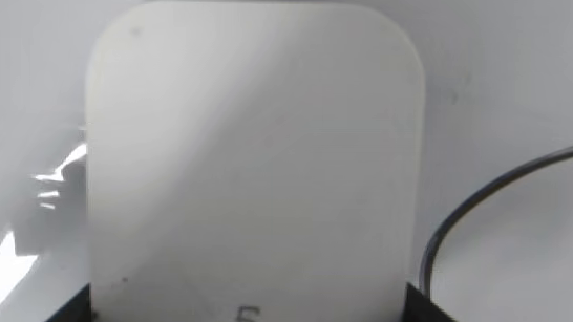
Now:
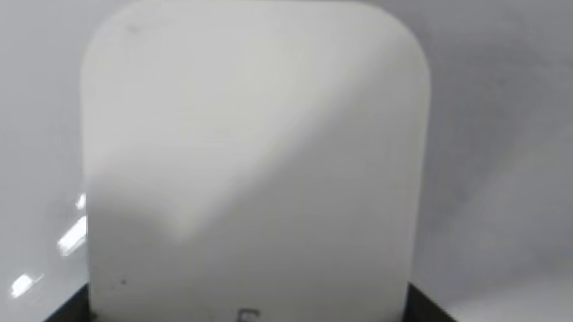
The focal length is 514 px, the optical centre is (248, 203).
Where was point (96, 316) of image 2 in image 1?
on the gripper
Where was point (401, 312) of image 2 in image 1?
on the gripper
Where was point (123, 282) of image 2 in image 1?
moved
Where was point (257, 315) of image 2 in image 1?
moved
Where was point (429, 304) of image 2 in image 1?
on the gripper
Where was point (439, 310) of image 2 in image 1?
on the gripper
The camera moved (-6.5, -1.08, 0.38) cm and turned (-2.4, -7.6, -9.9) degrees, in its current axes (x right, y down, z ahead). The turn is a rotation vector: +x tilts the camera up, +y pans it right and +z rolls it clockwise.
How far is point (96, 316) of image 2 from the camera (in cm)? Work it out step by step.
Match in image 1: it moves with the camera, so can't triangulate
Depth by eye ≈ 10.0 cm
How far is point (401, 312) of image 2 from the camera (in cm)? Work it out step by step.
Match in image 1: it moves with the camera, so can't triangulate
Depth by eye ≈ 10.0 cm
